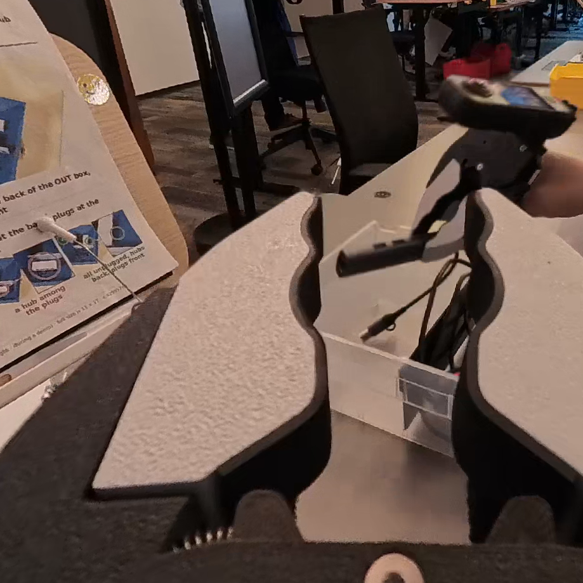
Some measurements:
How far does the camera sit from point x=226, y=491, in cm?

7.0

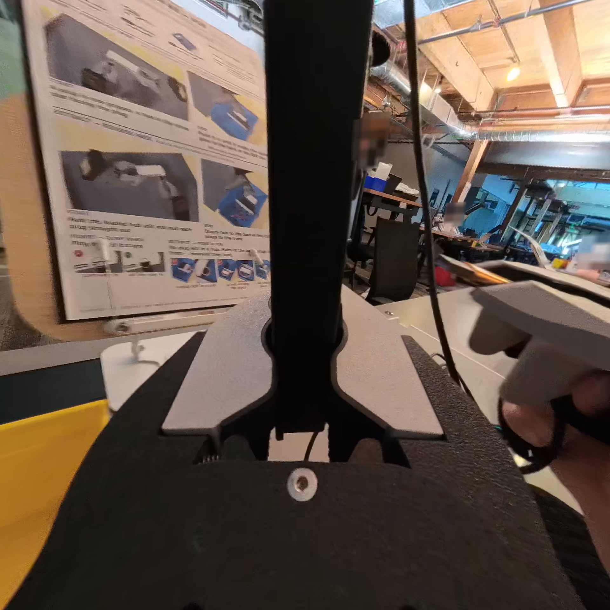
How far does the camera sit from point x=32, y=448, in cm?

21.0

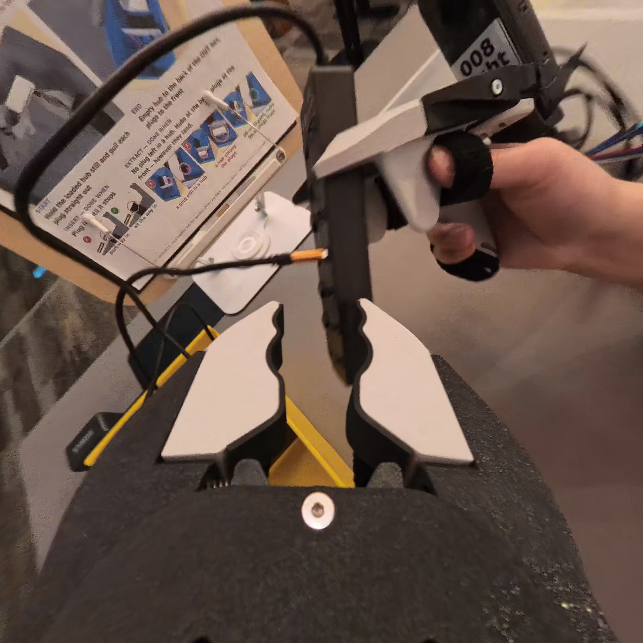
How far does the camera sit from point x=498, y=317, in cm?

31.0

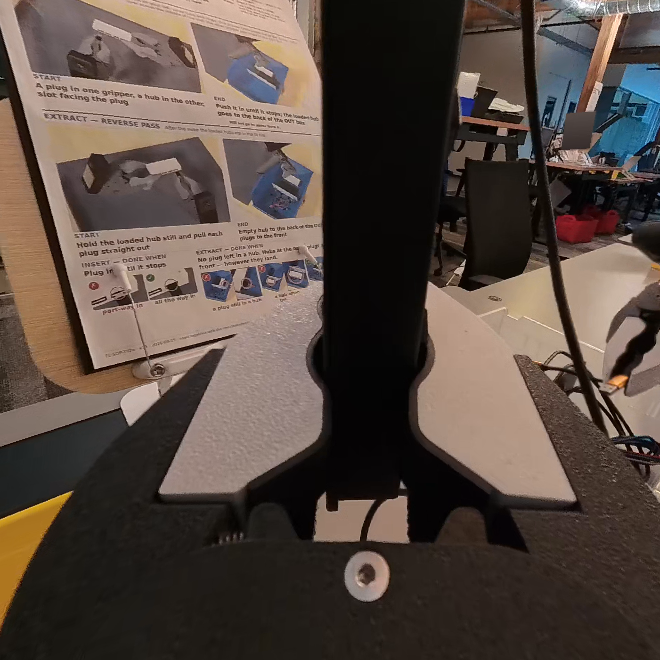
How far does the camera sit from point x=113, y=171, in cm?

32.9

